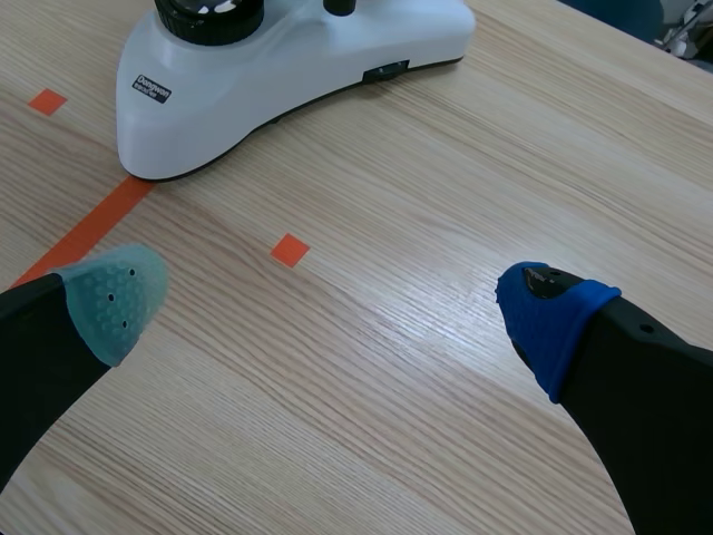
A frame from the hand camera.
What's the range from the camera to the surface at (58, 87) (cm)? 32.3 centimeters
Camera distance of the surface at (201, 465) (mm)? 234 millimeters
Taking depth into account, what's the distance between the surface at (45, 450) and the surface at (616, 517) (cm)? 32.1 centimeters
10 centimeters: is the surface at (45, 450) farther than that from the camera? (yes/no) yes
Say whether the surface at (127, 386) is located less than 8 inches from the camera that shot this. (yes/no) no
